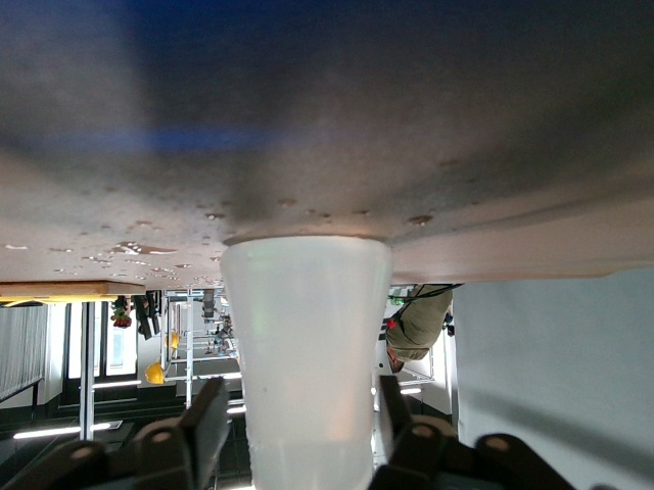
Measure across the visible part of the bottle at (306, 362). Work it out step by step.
Actual size ≈ 5.0 cm
Opposite edges: (239, 362), (374, 362)
Apparent size = 374 - 239 = 135 px
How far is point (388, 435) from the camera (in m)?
0.12
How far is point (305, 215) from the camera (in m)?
0.10
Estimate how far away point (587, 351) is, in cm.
141.9
